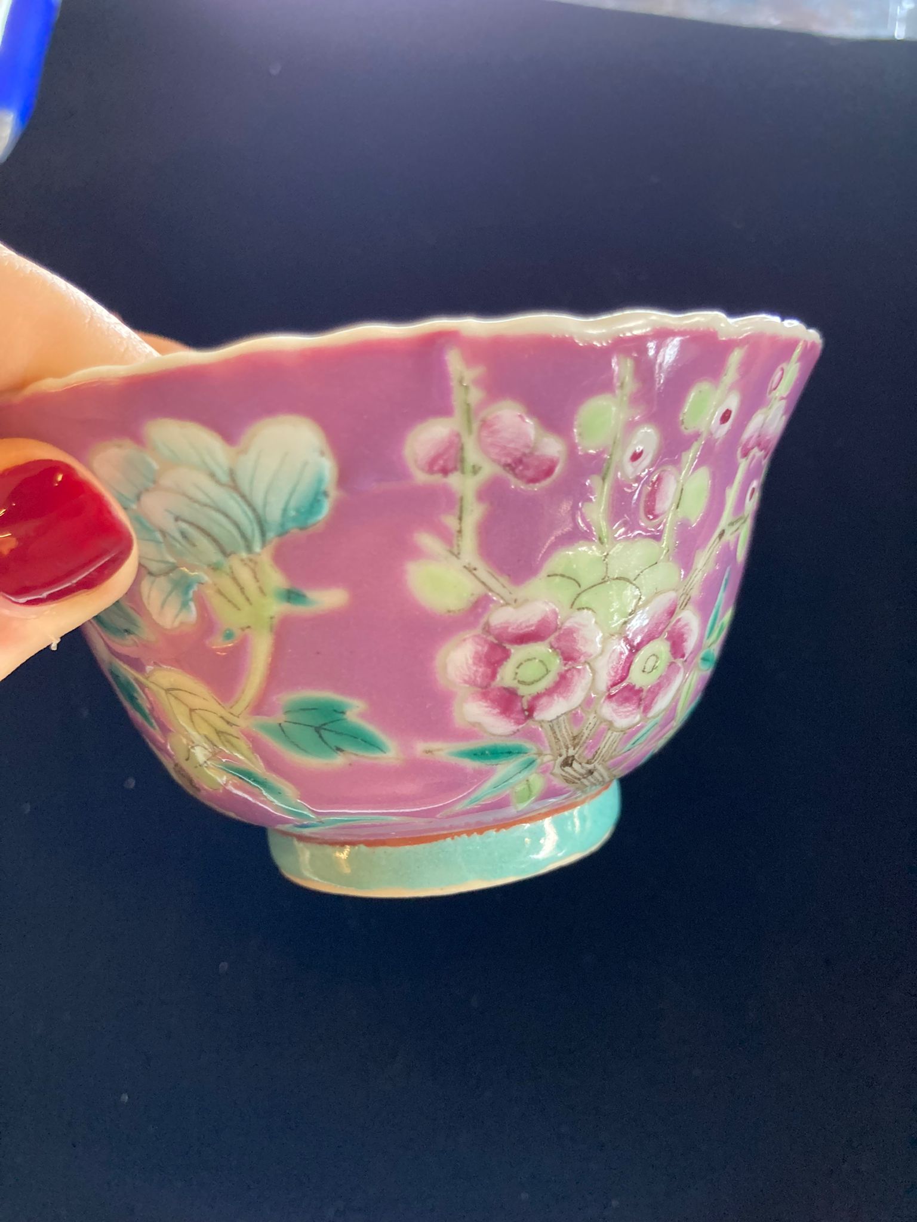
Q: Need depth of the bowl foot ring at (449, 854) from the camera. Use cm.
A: Roughly 22.3cm from the viewpoint.
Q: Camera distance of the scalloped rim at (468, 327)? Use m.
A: Approximately 0.170m.
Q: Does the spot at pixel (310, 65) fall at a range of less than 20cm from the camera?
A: Nope
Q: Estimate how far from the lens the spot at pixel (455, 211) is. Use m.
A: Roughly 0.295m from the viewpoint.
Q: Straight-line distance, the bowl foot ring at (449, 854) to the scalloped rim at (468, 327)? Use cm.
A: My estimate is 8.6cm.
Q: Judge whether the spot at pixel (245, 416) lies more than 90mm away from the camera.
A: Yep
